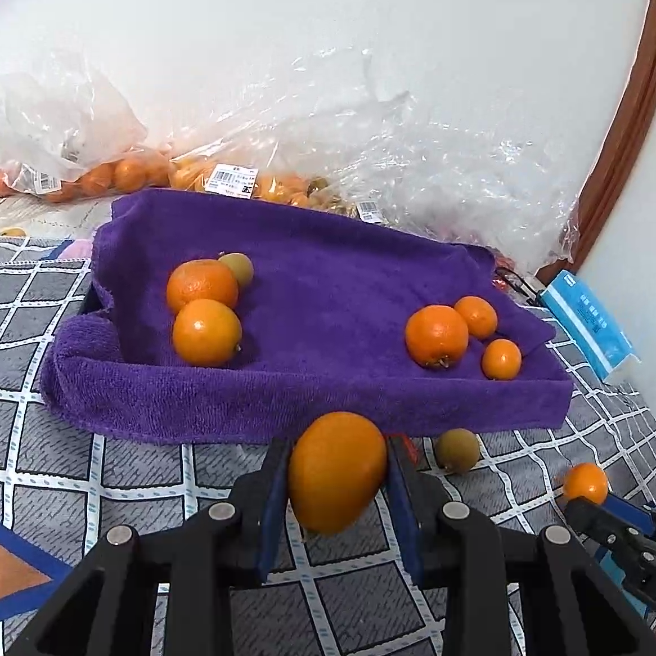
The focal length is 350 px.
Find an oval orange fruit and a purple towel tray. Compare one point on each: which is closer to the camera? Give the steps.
Oval orange fruit: at (337, 471), depth ≈ 9.9 cm
Purple towel tray: at (314, 406), depth ≈ 14.4 cm
Depths: 9.9 < 14.4
Closer to the camera: oval orange fruit
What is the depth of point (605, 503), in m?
0.162
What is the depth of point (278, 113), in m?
0.317
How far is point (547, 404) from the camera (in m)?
0.220
